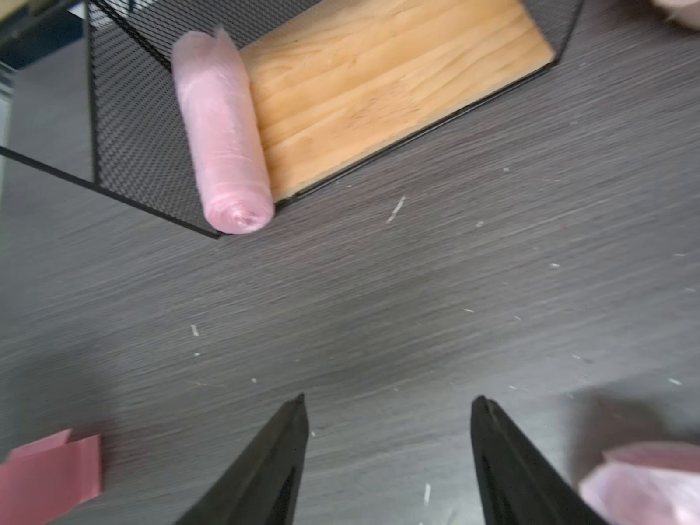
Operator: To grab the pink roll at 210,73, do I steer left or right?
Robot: left
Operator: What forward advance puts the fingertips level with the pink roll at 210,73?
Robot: 17.6 cm
